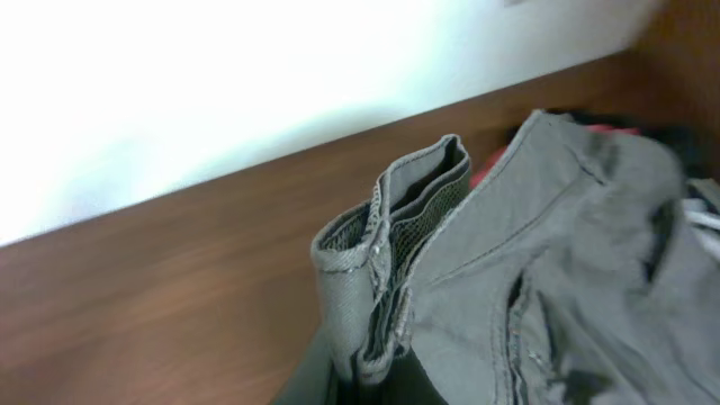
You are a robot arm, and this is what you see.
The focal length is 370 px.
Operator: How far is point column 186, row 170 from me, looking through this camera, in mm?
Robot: 428mm
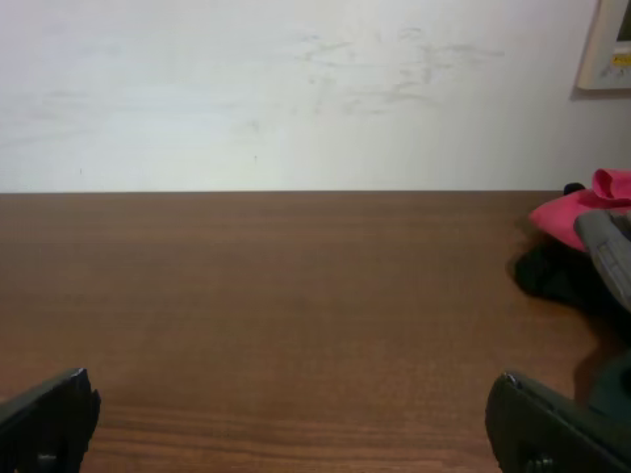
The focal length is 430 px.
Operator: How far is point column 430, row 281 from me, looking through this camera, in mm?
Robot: 435mm
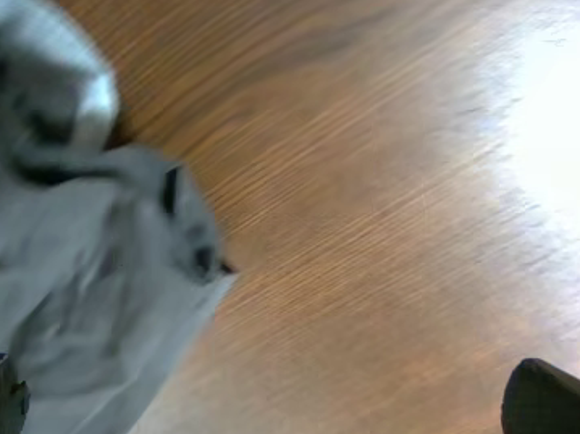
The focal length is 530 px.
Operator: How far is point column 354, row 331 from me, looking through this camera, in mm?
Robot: 269mm
